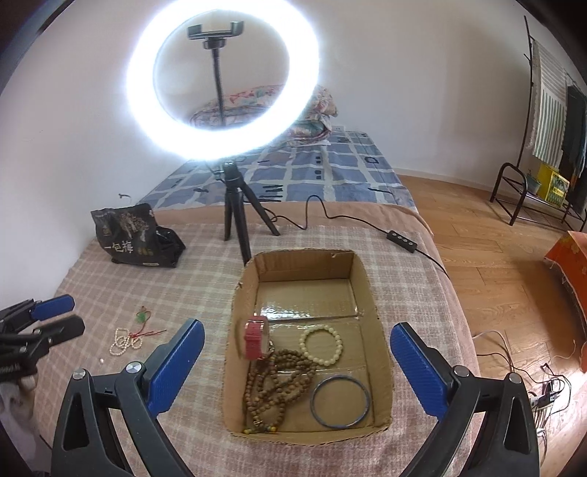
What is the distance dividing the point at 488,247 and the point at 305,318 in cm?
119.1

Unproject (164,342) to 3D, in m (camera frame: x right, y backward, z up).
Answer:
(-0.207, -0.288, -0.161)

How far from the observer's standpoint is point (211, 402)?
220 mm

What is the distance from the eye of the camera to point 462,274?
2.525 ft

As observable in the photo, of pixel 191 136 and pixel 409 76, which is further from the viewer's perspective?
pixel 409 76

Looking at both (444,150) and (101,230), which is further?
(444,150)

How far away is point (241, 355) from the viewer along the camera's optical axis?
248 millimetres

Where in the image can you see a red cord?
(141, 318)

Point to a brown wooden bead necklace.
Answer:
[279, 386]

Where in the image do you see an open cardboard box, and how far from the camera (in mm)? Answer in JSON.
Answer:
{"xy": [242, 294], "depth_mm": 306}

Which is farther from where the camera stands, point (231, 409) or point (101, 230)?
point (101, 230)

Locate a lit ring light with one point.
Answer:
(222, 79)

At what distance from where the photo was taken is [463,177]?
144.7cm

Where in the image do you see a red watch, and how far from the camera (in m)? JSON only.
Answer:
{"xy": [256, 336], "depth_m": 0.241}

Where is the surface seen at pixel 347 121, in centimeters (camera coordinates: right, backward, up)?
(37.0, -139.5, 82.4)

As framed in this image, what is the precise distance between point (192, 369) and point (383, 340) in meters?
0.26

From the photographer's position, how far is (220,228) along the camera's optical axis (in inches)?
20.42

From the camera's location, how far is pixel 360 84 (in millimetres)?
1214

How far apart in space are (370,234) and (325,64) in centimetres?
133.3

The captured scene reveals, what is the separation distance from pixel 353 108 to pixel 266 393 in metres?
1.61

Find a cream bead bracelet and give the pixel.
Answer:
[323, 345]

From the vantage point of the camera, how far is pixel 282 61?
1.14m

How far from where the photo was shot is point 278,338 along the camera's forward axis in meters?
0.29
